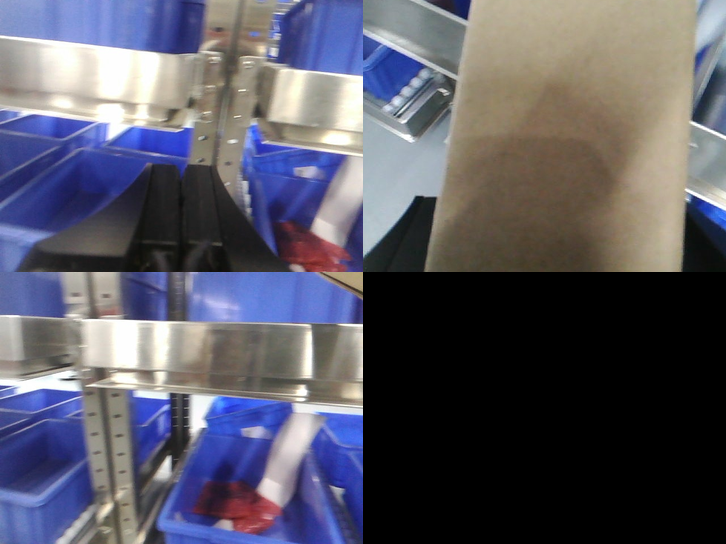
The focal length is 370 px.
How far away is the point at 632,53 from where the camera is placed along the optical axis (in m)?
0.080

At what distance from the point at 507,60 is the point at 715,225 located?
6.5 centimetres

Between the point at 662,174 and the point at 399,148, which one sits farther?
the point at 399,148

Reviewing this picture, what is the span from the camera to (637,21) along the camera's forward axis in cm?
8.1

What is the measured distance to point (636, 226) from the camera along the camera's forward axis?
79 millimetres

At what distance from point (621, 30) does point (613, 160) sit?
29 mm

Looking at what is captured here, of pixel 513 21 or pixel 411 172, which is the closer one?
pixel 513 21

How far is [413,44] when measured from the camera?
41.4 cm

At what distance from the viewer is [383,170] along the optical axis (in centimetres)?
116.7

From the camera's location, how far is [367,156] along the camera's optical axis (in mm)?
1206

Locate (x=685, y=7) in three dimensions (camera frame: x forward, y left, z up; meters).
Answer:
(0.085, -0.033, 0.030)

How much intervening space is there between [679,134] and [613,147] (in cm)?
1.6

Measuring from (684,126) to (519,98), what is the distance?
0.038 meters

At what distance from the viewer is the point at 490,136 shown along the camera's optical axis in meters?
0.079

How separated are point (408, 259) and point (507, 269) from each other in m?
0.021

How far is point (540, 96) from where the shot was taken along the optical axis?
3.13 inches

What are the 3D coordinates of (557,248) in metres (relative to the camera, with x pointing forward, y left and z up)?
(0.078, -0.003, -0.024)

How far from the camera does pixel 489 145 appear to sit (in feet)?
0.260

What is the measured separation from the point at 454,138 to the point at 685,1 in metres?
0.062

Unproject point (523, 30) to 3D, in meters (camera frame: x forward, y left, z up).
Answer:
(0.081, 0.005, 0.024)
